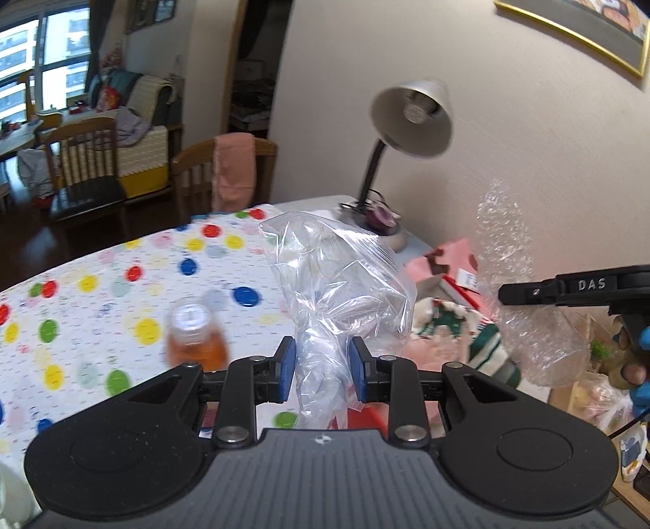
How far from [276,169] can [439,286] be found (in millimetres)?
871

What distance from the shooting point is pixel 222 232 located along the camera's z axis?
23.54 inches

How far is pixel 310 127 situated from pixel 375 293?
92.3 centimetres

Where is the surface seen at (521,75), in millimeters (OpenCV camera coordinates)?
(430, -420, 450)

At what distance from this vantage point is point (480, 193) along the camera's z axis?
639mm

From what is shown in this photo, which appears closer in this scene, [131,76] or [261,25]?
[131,76]

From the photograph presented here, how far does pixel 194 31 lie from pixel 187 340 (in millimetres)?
1929

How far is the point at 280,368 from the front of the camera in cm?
10.1

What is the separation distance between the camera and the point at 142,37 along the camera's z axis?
1881mm

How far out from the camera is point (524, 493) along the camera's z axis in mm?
33

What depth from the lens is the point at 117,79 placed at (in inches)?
86.03

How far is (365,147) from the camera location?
82.2cm

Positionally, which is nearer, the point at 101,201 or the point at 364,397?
the point at 364,397

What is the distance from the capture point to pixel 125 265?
0.47m

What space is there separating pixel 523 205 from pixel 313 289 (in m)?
0.64

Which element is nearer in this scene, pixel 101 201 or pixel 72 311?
pixel 72 311

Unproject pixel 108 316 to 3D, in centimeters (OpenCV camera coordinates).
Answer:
(-33.3, 7.3, 38.4)
